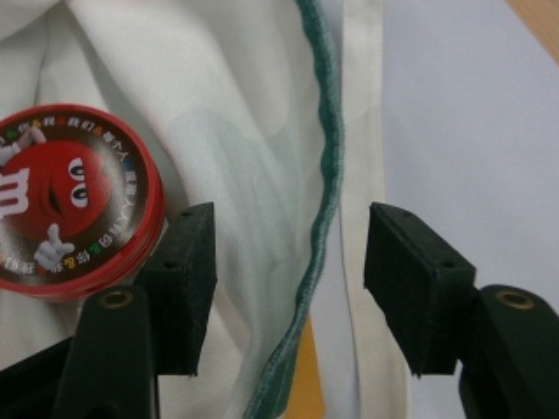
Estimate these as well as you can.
1. Report the depth value at the surface at 342,35.
A: 5.3 cm
B: 2.5 cm
C: 11.4 cm
D: 24.4 cm
D
2. Could you tell me how far apart the surface at 495,14 and the surface at 384,376 really are?
A: 80.4 cm
B: 37.2 cm
C: 54.7 cm
D: 25.4 cm
D
3. How far from the camera would you say the surface at 458,109 is?
A: 41.1 cm
B: 24.0 cm
C: 14.0 cm
D: 70.4 cm
B
4. What's the distance from my viewpoint to the surface at 393,267?
A: 28.9 cm
B: 8.8 cm
C: 4.8 cm
D: 15.9 cm
B
